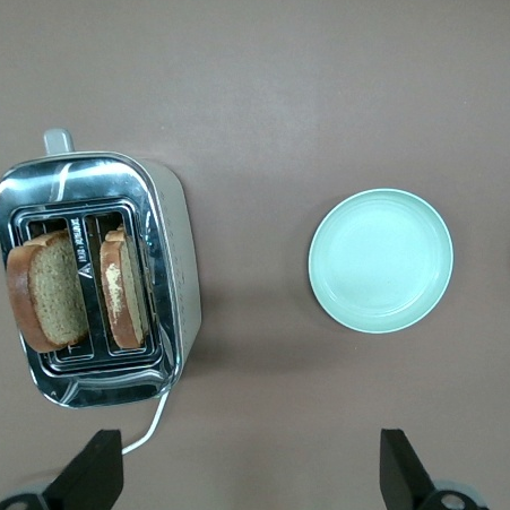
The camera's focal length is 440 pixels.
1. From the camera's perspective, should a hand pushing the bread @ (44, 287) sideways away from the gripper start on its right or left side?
Right
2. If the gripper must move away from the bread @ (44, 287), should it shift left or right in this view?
Right
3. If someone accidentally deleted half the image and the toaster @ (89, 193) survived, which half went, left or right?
Right
